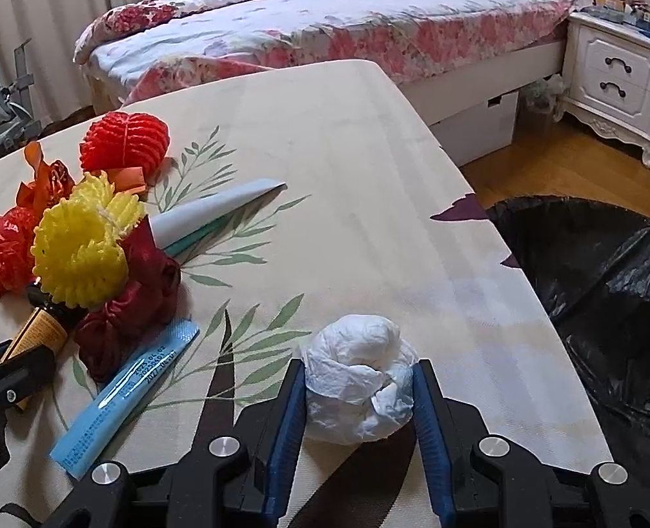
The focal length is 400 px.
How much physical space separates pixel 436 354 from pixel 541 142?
1.646 metres

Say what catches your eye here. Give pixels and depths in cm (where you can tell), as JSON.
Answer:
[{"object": "crumpled white tissue", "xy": [356, 384], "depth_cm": 10.7}, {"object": "bed", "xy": [334, 19], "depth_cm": 75.5}, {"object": "white nightstand", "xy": [619, 70], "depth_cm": 116.9}, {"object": "desk chair", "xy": [1, 116]}, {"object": "black bag", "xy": [638, 321], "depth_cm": 26.9}]

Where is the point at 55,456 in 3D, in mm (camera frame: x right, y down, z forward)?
(-110, 74, 118)

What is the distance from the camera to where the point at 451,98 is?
1089 millimetres

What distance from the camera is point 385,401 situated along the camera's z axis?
0.107 metres

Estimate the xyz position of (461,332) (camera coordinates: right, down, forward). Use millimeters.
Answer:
(55, 28, 154)

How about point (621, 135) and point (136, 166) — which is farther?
point (621, 135)

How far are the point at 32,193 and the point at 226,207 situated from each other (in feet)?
0.477

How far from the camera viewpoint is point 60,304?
0.555ft

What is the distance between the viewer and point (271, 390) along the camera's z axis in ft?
0.484

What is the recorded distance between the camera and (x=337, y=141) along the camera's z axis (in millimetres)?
277

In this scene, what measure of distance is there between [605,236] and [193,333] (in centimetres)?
34.7

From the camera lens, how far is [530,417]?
0.405 feet

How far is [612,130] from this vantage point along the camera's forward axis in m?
1.344

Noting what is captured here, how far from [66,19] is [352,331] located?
9.991 feet

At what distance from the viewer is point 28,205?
8.57 inches

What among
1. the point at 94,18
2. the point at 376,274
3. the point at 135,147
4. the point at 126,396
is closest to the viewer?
the point at 126,396

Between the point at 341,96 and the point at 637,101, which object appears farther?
the point at 637,101
